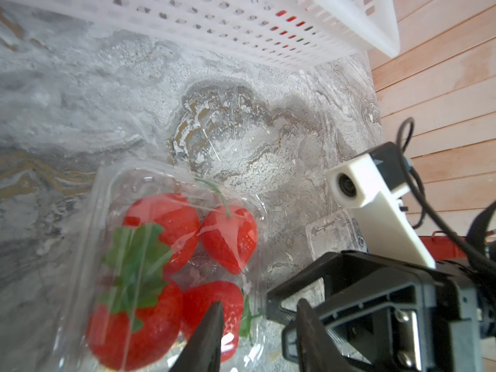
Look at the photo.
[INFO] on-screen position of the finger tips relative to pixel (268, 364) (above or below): above
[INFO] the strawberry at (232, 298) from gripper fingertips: 31 millimetres
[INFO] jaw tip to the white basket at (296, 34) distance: 170 millimetres
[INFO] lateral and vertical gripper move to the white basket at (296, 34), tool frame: right 27 millimetres / up 115 millimetres
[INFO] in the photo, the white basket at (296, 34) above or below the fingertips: above
